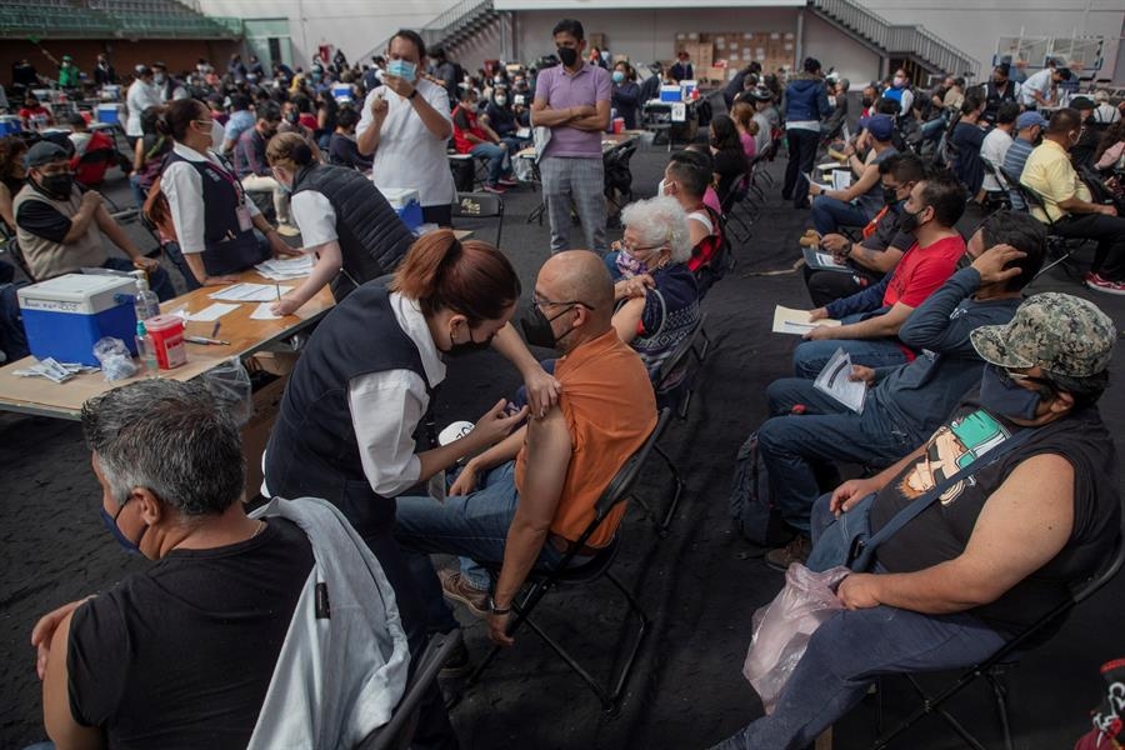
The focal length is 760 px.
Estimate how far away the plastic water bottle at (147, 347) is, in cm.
293.4
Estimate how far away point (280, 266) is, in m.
4.129
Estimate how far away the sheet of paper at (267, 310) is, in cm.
348.6
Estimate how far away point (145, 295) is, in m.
3.020
